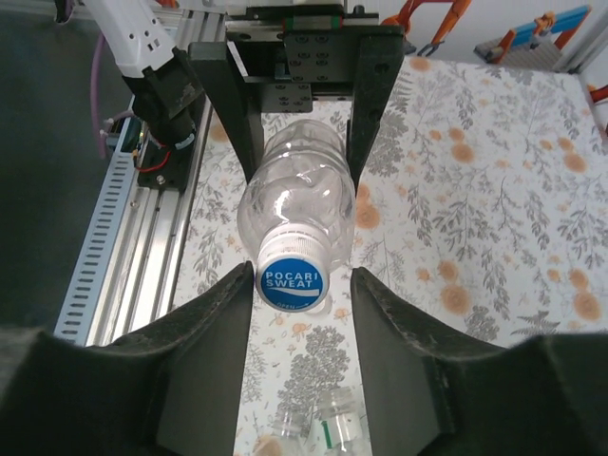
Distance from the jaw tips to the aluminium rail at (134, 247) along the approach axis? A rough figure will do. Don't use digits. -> Twenty-two centimetres
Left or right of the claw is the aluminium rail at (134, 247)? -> Left
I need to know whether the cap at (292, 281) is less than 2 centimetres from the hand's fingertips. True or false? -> True
